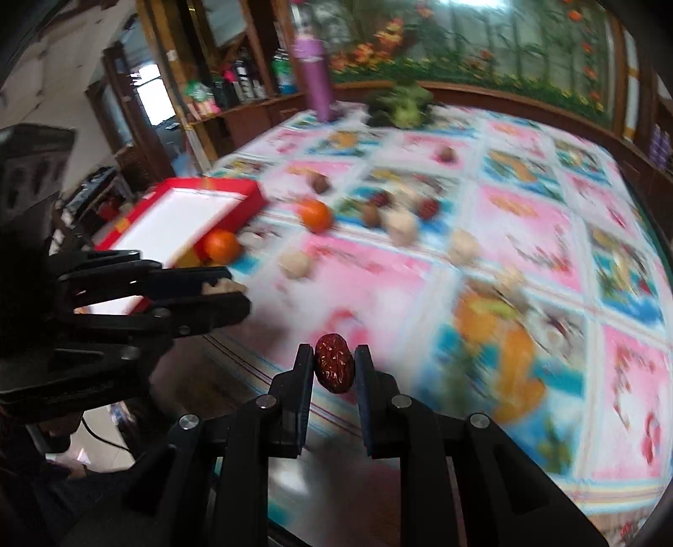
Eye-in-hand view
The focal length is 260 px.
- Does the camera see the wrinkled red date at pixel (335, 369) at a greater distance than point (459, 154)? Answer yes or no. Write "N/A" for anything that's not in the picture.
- No
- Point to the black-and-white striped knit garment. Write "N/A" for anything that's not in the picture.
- N/A
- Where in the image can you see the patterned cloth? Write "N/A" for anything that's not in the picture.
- (526, 219)
